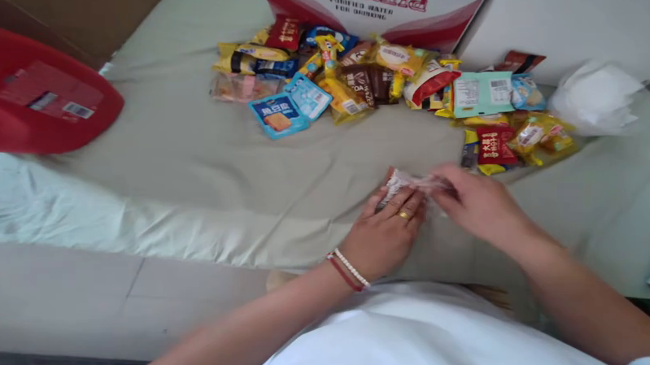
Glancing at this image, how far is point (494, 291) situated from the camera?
1.423 ft

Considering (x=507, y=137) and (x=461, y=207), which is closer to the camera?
(x=461, y=207)

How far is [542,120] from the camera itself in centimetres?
35.3

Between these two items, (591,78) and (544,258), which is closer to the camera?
(544,258)

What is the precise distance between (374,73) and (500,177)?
1.025ft

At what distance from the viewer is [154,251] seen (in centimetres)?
42.3

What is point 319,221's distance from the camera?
15.73 inches

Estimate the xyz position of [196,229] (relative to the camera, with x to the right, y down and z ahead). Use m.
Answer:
(-0.175, 0.085, 0.421)

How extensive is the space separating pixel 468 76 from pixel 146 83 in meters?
0.53

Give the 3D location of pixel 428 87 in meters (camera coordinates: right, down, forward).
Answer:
(0.162, -0.201, 0.372)

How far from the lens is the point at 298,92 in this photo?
1.399 feet

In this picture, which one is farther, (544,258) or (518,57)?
(518,57)

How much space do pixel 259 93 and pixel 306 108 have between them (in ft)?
0.29

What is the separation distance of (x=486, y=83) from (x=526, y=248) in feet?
1.13

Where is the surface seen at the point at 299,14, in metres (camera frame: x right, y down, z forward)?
(-0.046, -0.381, 0.430)

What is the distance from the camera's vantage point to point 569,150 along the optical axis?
14.28 inches

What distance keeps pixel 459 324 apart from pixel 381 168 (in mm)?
270

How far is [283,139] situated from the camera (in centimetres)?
43.7

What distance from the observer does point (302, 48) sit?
18.13 inches

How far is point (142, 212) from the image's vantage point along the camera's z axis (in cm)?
43.2

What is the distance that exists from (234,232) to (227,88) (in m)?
0.30
